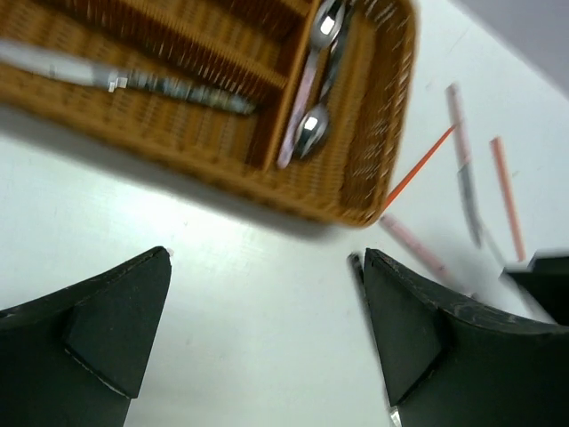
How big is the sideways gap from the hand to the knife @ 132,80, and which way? left 12.1 cm
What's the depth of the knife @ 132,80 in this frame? around 29.8 cm
